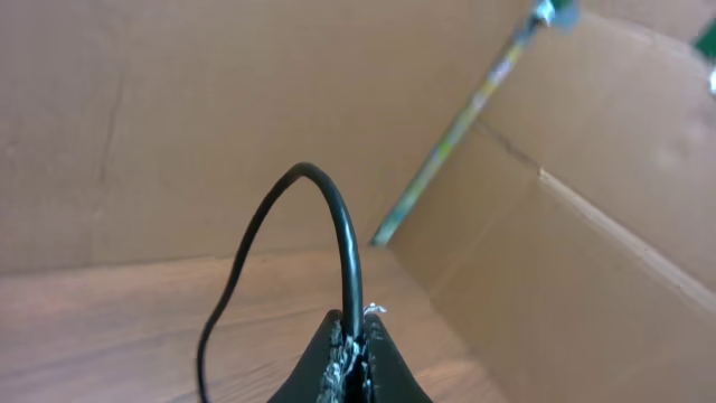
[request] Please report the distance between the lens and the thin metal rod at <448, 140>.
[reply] 0.947 m.
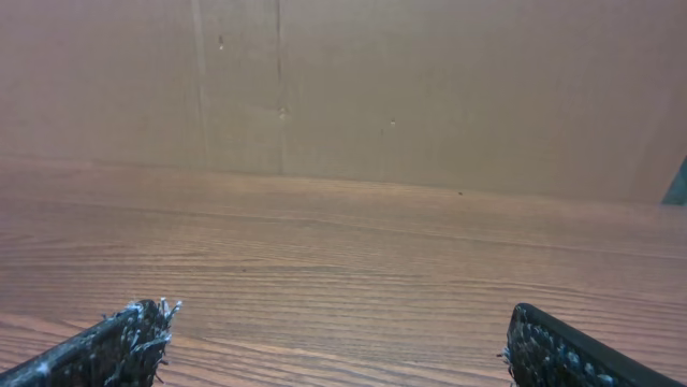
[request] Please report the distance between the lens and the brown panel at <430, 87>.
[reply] 0.562 m.
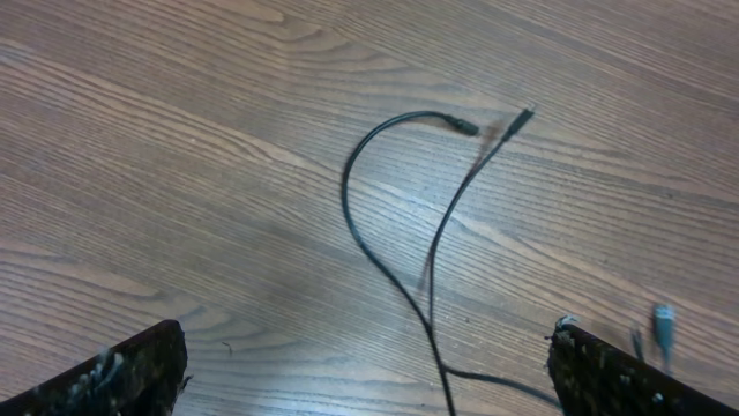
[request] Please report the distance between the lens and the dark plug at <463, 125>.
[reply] 0.369 m.
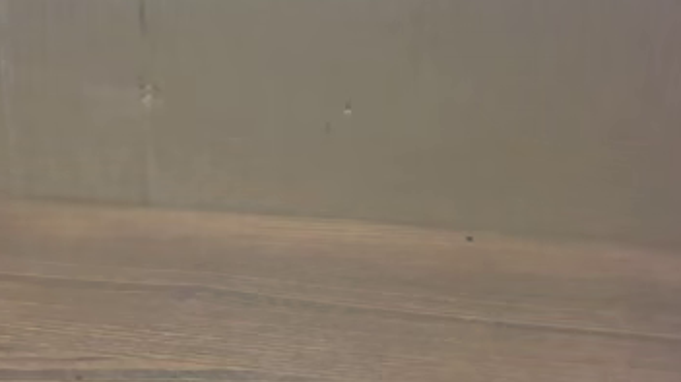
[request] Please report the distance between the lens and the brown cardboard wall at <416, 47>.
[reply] 0.587 m.
